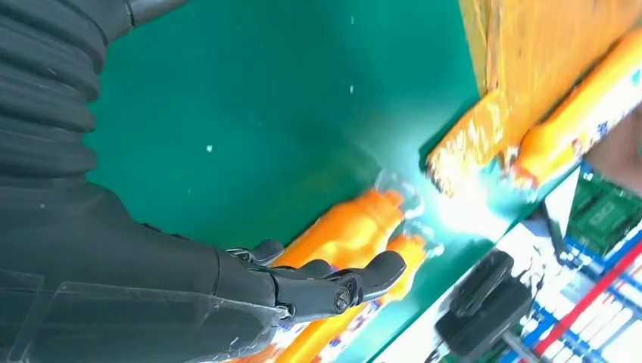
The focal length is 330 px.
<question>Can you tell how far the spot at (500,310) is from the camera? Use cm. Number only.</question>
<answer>79.4</answer>
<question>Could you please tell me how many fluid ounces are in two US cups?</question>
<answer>There are 16 US fluid ounces in two US cups.</answer>
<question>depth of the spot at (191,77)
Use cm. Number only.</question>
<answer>22.0</answer>
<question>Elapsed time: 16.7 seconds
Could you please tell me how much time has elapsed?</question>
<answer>16.7 seconds</answer>
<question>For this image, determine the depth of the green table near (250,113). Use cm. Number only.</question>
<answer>25.7</answer>
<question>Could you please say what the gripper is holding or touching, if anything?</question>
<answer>The black hand's fingers are over the orange bottles near the bottom, but it isn't clear whether they are touching them.</answer>
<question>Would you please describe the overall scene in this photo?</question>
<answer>A black robotic hand reaches over a green surface where several orange bottles are lying. A brown cardboard-like object is near the top right, and a bright glare shines off the surface. Blurry equipment, including a red bar and blue parts, can be seen in the lower right.</answer>
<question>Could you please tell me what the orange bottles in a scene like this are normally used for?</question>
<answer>Holding liquids</answer>
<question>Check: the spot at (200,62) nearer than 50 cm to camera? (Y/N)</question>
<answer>Y</answer>
